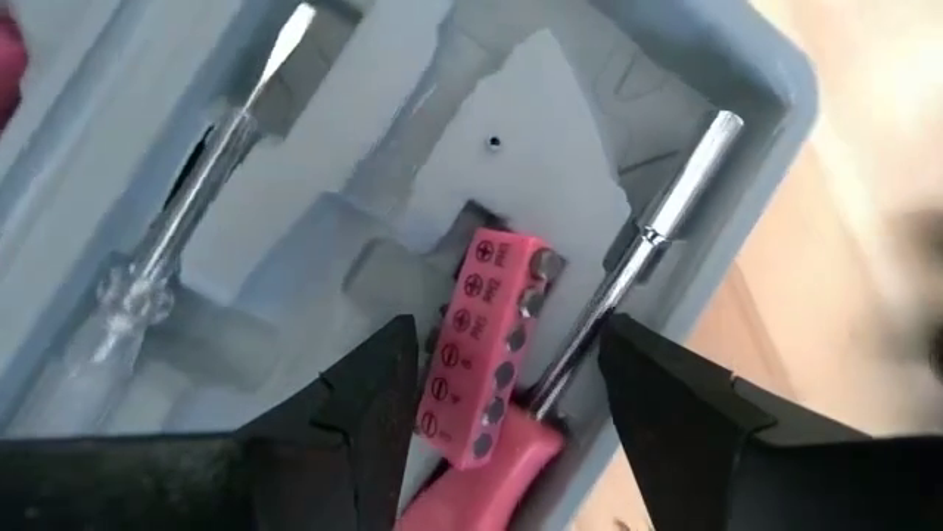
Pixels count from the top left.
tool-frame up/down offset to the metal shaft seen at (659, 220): Up 0.03m
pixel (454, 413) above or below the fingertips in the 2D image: Below
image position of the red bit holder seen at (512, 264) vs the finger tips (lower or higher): Higher
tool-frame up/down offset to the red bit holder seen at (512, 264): Up 0.02m
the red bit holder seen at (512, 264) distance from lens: 0.10m
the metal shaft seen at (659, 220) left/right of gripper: Right
